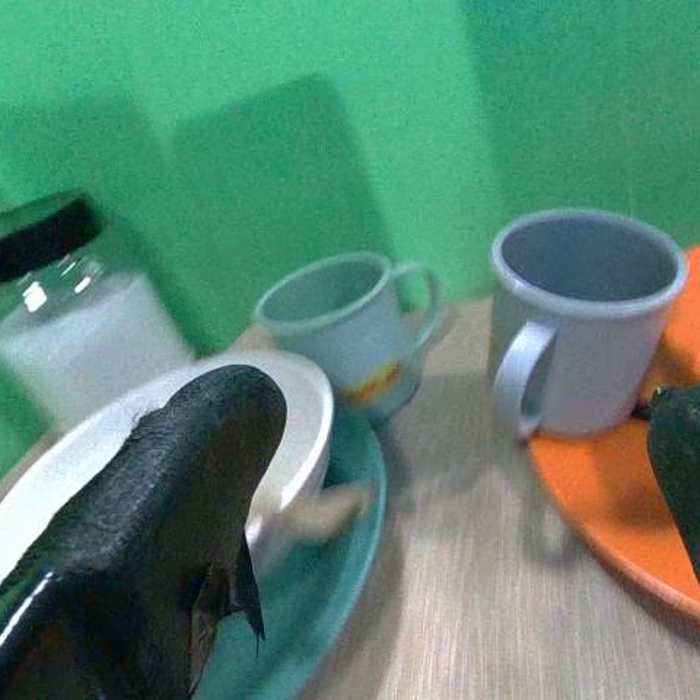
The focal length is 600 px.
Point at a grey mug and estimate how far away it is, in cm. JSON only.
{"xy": [586, 312], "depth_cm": 22.4}
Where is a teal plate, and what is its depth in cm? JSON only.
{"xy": [330, 584], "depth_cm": 23.9}
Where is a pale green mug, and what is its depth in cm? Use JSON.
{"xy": [359, 327], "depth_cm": 31.8}
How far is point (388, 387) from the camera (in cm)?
34.4
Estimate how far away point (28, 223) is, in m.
0.337
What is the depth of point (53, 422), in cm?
39.9
